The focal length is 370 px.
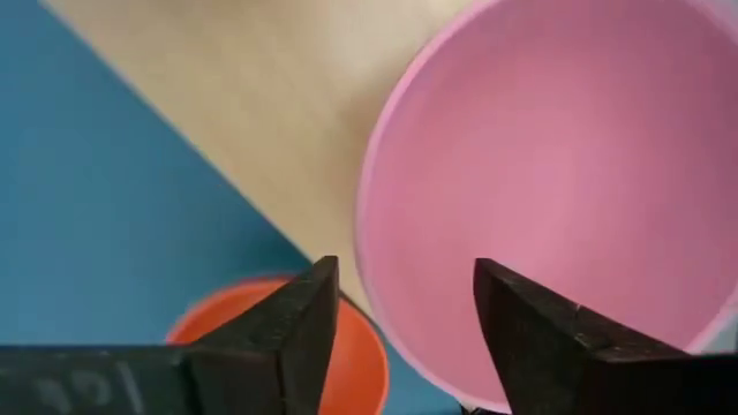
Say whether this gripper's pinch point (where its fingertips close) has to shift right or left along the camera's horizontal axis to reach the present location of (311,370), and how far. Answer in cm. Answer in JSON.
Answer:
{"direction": "left", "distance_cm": 2.3}

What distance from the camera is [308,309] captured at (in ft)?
0.239

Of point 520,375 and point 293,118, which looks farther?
point 293,118

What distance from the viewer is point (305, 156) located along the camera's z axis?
17.6 centimetres

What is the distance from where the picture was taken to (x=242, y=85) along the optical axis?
0.165m

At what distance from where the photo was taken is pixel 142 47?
155 millimetres

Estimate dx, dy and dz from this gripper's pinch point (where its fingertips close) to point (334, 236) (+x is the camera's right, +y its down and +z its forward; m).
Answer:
(-0.029, -0.005, 0.079)

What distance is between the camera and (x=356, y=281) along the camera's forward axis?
7.73 inches

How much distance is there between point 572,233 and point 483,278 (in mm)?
122

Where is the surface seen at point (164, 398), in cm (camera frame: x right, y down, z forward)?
(-2.0, 1.8, 3.5)

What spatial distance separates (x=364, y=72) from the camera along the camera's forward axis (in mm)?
171

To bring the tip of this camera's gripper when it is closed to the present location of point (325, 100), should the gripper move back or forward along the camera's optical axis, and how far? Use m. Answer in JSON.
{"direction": "forward", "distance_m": 0.062}

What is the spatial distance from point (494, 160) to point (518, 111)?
25 millimetres

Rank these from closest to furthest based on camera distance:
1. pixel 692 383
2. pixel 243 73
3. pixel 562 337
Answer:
pixel 692 383
pixel 562 337
pixel 243 73

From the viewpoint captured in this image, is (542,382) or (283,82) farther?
(283,82)

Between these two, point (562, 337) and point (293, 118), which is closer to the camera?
point (562, 337)

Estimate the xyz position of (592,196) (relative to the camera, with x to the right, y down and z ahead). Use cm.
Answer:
(11.1, -0.6, 18.5)

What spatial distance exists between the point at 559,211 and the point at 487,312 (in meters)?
0.122

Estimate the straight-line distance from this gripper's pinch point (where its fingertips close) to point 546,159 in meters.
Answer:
0.116

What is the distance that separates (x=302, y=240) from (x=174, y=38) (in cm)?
10.5

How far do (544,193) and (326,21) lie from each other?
0.438 ft

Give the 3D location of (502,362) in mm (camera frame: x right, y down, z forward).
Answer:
(30, 35, 85)

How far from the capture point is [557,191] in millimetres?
189

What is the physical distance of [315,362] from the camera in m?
0.078

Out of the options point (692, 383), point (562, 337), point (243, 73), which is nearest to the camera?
point (692, 383)

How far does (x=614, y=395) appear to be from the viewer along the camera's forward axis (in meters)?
0.051
